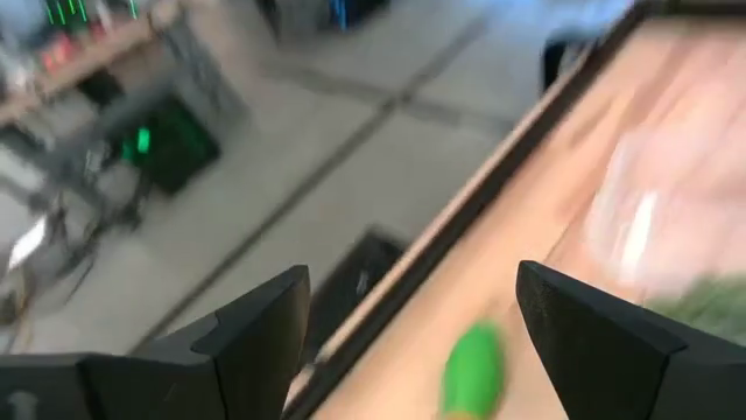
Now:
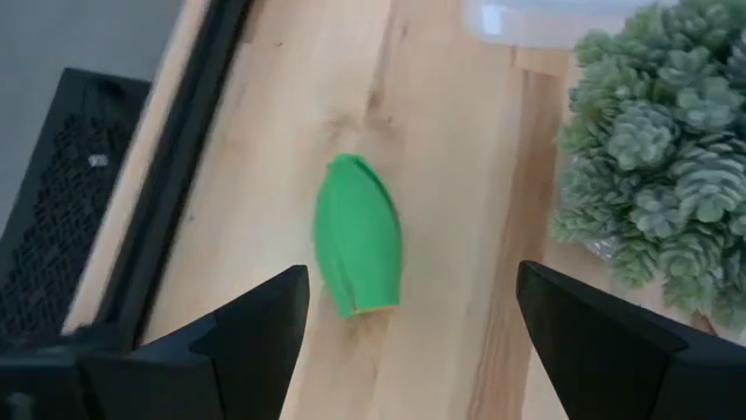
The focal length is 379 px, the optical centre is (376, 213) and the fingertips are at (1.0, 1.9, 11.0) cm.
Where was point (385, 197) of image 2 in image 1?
[494, 362]
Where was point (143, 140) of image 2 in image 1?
[386, 281]
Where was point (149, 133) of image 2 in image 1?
[390, 278]
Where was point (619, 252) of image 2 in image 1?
out of view
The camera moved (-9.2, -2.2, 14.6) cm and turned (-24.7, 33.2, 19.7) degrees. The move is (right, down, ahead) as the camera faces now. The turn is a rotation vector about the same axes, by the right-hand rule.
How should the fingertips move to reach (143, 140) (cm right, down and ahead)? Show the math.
Match in image 1: (386, 281)
Lens distortion: small
Corrected for the turn = (386, 281) rotated by (24.7, -33.2, -19.7) degrees = (138, 146)
Disparity in y = 146 − 140 = 6 px, too small to triangulate
Depth by eye ≈ 23.3 cm
Right of the camera ≈ -14.5 cm
Down from the camera ≈ -4.6 cm
From the fingertips = (right, down, depth) − fingertips = (-14.5, -4.6, 23.3) − (1.0, 1.9, 11.0) = (-15.5, -6.5, 12.3) cm
Between the fingers? no
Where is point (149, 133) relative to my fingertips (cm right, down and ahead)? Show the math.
Match in image 1: (390, 278)
Lens distortion: small
Corrected for the turn = (390, 278) rotated by (24.7, -33.2, -19.7) degrees = (141, 141)
Disparity in x = 141 − 149 = -8 px, too small to triangulate
Depth by eye ≈ 23.3 cm
Right of the camera ≈ -14.1 cm
Down from the camera ≈ -5.0 cm
From the fingertips = (right, down, depth) − fingertips = (-14.1, -5.0, 23.3) − (1.0, 1.9, 11.0) = (-15.1, -6.9, 12.3) cm
Between the fingers? no
